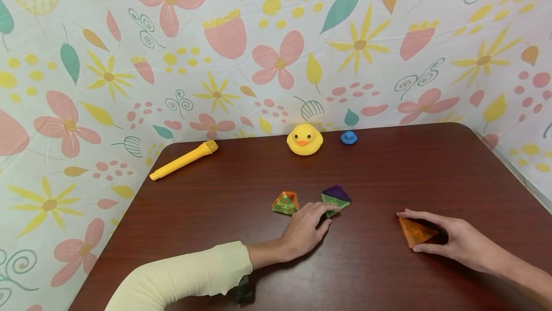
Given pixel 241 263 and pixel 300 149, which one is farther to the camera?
pixel 300 149

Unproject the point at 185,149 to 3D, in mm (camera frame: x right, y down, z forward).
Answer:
(-325, -29, 803)

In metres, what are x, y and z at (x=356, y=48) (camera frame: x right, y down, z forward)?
(0.188, -0.254, 0.438)

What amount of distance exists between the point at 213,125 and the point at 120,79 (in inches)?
10.94

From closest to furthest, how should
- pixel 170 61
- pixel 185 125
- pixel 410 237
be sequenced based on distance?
pixel 410 237 < pixel 170 61 < pixel 185 125

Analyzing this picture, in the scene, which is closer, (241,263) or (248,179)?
(241,263)

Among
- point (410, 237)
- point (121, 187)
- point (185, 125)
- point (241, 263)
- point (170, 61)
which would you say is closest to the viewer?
point (241, 263)

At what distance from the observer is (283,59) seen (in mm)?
474

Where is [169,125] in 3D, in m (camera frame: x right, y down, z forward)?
(-0.343, -0.118, 0.711)

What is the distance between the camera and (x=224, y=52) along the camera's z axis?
0.457 m

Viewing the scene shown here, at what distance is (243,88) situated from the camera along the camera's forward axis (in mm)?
537

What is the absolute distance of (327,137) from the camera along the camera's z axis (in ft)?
2.230

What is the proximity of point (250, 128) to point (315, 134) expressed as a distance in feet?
0.718

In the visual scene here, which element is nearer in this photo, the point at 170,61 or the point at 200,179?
the point at 170,61

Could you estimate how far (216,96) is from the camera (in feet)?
1.853

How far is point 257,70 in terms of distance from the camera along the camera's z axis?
0.494 metres

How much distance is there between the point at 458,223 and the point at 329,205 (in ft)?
0.710

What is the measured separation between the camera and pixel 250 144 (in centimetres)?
72.2

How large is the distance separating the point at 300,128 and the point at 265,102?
0.129m

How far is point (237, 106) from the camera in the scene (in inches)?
23.48

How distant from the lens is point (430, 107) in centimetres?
57.7

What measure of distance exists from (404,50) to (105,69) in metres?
0.708

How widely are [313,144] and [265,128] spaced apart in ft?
0.589
